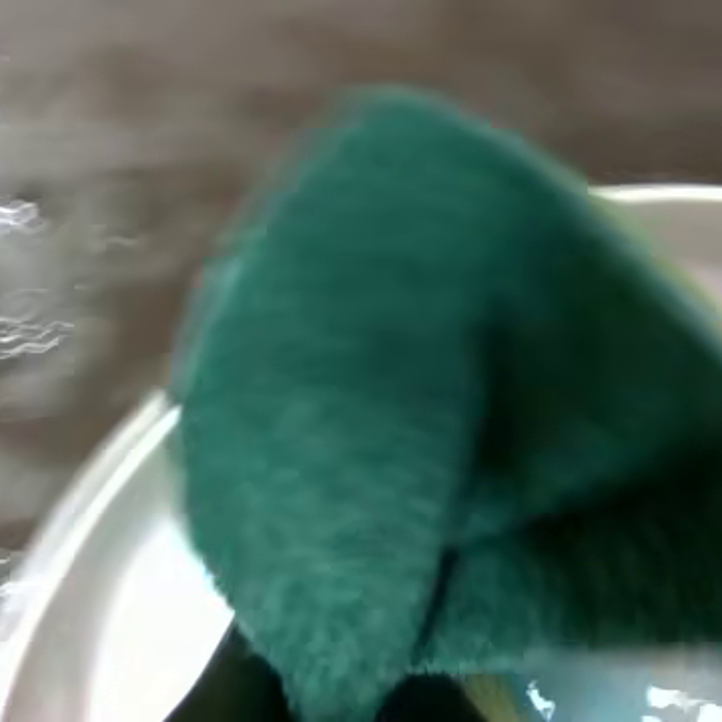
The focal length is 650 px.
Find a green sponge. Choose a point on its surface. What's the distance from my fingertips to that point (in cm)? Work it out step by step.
Where the fingertips would meet: pixel (328, 593), depth ≈ 9.5 cm
Green sponge: pixel (494, 402), depth ≈ 10.7 cm
Ahead = object depth - fingertip depth = 10.7 - 9.5 = 1.2 cm
Right of the fingertips ≈ 2.7 cm
Down from the fingertips ≈ -2.7 cm
Straight-line distance = √(ahead² + right² + down²) = √(1.2² + 2.7² + (-2.7)²) = 4.0 cm
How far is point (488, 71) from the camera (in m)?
0.097
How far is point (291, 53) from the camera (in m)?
0.094
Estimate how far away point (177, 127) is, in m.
0.093
